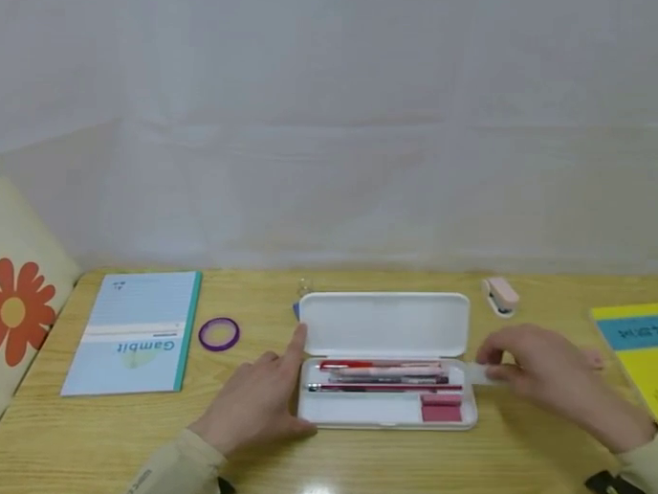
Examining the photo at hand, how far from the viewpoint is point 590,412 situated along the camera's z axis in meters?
0.412

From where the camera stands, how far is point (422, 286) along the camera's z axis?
2.299ft

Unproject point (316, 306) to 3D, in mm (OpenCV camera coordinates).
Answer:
(-15, 80, 562)

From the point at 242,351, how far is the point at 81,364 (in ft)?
0.669

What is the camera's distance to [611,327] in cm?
61.6

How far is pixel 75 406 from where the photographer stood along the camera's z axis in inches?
21.46

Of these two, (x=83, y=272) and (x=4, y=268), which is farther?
(x=83, y=272)

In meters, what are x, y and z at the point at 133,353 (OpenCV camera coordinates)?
(-0.252, 0.151, 0.590)

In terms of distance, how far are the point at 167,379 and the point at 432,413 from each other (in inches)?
12.59

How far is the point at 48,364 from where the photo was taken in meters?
0.586

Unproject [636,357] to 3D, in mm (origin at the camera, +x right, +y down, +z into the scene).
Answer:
(380, 150, 585)

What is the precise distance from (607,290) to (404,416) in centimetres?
35.9

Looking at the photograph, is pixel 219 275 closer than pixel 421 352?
No

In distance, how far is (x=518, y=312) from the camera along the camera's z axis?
2.109 ft

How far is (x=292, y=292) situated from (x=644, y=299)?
48.2 centimetres

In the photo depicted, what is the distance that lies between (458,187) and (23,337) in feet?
1.924

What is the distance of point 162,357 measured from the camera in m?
0.587

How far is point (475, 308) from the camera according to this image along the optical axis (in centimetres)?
66.7

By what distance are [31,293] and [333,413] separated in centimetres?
42.3

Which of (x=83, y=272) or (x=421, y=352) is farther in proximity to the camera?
(x=83, y=272)

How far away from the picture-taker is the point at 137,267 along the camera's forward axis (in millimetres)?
682
